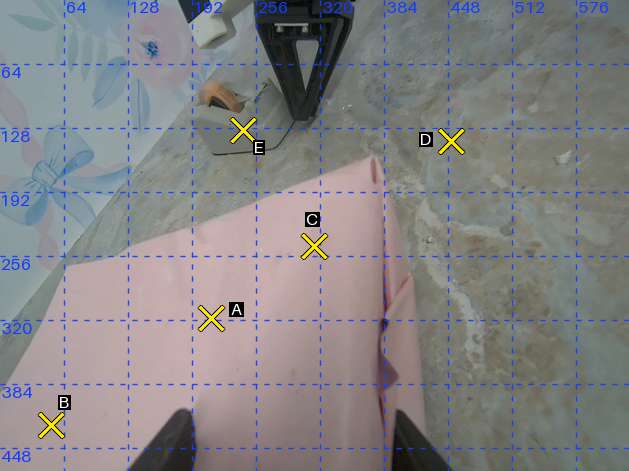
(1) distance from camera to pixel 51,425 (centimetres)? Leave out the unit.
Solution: 12.8
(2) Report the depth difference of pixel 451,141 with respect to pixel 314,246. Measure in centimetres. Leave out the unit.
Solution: 11.5
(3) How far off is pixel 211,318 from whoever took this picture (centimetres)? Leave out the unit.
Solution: 11.8
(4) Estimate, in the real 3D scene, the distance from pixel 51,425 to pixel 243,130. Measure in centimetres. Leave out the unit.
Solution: 26.2
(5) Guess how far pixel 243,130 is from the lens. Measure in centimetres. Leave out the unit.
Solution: 32.4
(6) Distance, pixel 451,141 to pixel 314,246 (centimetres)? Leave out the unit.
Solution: 15.8
